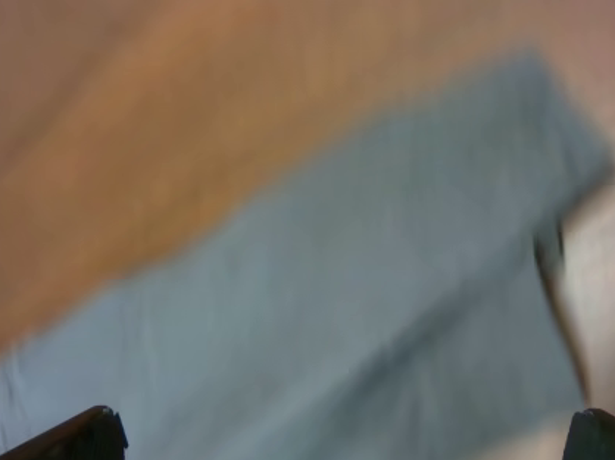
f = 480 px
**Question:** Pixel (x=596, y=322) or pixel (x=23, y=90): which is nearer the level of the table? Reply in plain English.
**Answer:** It's pixel (x=596, y=322).

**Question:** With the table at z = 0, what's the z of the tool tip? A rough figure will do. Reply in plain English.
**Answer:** The drop is 15 centimeters.

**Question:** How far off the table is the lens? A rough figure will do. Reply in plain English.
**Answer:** It's 23 centimeters up.

